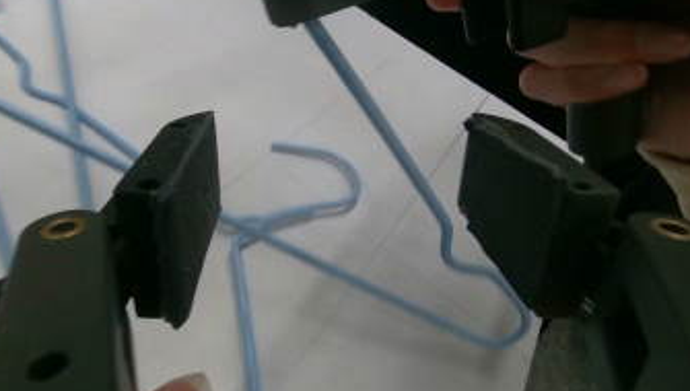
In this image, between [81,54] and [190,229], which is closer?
[190,229]

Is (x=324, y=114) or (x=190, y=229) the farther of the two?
(x=324, y=114)

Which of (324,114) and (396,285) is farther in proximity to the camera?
(324,114)

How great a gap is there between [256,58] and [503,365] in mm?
271

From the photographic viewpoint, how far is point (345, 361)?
0.223 m

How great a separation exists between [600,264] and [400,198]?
0.226 m

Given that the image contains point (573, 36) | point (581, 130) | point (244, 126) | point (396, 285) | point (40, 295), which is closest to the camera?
point (40, 295)

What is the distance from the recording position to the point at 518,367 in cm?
26.2

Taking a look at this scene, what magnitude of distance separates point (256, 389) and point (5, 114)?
199 millimetres

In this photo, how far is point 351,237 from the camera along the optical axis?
0.272 metres

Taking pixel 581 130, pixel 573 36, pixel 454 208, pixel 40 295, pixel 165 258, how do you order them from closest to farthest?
pixel 40 295, pixel 165 258, pixel 573 36, pixel 581 130, pixel 454 208

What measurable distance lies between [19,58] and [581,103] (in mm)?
299

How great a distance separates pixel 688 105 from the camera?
0.538 feet

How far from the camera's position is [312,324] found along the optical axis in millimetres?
228

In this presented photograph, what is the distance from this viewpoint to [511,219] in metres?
0.095

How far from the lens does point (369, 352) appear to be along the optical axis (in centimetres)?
23.1

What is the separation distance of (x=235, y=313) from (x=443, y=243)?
0.480 feet

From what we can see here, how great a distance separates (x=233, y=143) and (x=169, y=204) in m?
0.213

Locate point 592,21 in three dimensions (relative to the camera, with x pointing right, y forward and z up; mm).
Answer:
(81, 152, 58)

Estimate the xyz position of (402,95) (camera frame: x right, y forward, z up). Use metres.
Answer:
(0.049, 0.388, 0.086)

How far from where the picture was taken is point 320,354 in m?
0.220

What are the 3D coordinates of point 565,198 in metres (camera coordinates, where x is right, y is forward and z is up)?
(0.038, 0.081, 0.000)

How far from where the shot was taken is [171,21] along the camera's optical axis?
1.092ft
